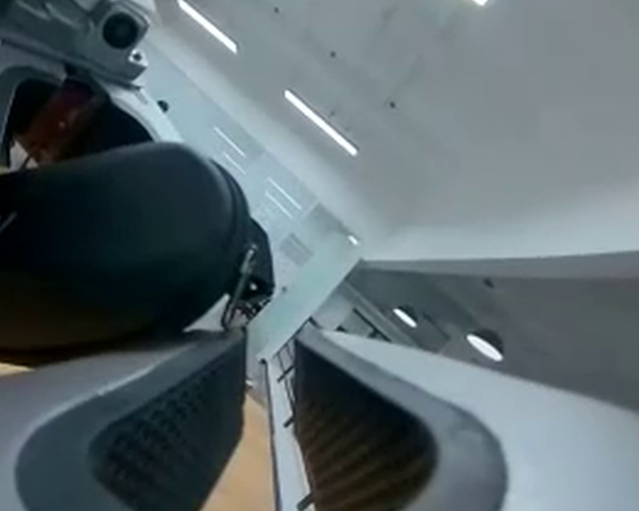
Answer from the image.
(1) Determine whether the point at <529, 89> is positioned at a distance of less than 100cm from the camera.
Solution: No
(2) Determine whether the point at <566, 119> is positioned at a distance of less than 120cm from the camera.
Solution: No
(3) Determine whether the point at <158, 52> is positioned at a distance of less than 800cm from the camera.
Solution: Yes
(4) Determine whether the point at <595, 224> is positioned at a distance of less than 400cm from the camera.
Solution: Yes
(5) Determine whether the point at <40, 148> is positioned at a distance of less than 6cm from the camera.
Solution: No
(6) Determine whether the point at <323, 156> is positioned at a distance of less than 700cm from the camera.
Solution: Yes
